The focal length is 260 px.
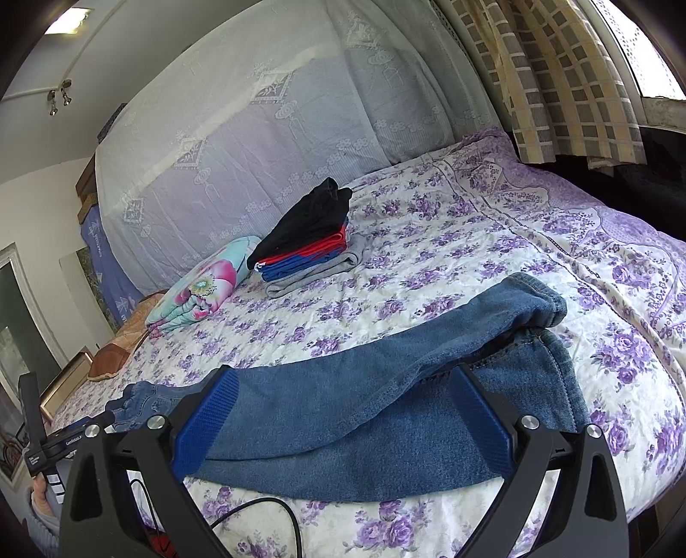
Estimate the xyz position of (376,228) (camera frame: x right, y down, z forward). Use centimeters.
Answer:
(8.5, -17.6, 70.7)

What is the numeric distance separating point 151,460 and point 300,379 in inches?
10.07

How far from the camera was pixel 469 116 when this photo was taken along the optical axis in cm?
68.4

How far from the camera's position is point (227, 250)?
3.008 ft

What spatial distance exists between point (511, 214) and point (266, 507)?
2.024 ft

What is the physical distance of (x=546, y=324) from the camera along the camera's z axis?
0.167 meters

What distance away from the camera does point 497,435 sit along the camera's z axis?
6.4cm

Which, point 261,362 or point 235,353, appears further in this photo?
point 235,353

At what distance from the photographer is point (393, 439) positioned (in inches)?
6.98

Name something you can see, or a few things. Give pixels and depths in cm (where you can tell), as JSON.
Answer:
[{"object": "cuffs", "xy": [540, 301], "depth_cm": 16.3}, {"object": "checked curtain", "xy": [558, 77]}]

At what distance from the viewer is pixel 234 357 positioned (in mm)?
447

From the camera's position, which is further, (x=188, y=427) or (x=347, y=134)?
(x=347, y=134)

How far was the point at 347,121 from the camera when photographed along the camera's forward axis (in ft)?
2.424

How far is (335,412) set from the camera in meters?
0.226

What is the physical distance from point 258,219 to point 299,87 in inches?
21.28

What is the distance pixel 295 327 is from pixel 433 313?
231mm

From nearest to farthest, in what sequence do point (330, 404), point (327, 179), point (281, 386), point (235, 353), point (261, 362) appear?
point (330, 404) < point (281, 386) < point (261, 362) < point (235, 353) < point (327, 179)

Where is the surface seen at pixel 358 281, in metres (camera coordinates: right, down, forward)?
(0.025, -0.021, 0.497)
